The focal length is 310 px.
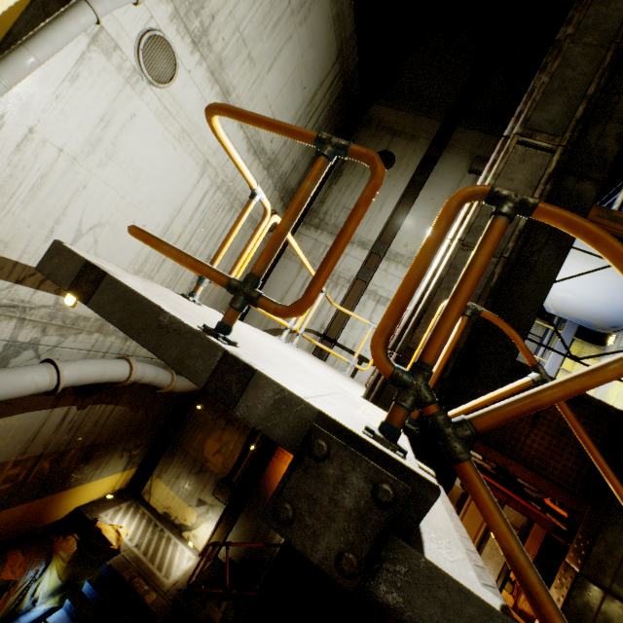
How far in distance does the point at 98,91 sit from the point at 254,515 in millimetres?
11118

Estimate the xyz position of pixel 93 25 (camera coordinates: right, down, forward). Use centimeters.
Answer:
(-319, -419, 457)

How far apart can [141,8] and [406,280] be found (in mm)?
6623

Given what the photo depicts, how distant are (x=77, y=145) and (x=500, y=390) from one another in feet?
22.5

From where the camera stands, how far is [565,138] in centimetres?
358

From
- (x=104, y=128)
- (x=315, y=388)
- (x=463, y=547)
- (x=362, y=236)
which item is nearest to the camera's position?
(x=463, y=547)

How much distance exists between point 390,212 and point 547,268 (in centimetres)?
797

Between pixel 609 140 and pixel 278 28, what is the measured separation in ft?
24.1

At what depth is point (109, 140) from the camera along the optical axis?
17.8ft

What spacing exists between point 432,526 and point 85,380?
644cm

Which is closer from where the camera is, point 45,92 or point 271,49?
point 45,92

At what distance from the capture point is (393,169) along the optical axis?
37.4 ft

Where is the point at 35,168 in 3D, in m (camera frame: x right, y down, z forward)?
(-4.21, -2.17, 4.75)

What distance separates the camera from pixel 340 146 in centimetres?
177

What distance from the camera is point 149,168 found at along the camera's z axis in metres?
6.28

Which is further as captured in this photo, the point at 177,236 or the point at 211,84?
the point at 177,236

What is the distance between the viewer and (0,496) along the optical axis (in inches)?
267

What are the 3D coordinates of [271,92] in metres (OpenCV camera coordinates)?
(-1.06, -5.71, 8.14)

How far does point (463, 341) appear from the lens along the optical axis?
334 cm

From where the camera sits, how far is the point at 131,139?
5.74 metres

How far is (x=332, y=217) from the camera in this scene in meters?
11.5

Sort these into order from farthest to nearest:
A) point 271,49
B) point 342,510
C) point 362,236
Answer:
1. point 362,236
2. point 271,49
3. point 342,510

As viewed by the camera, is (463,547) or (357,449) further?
(463,547)
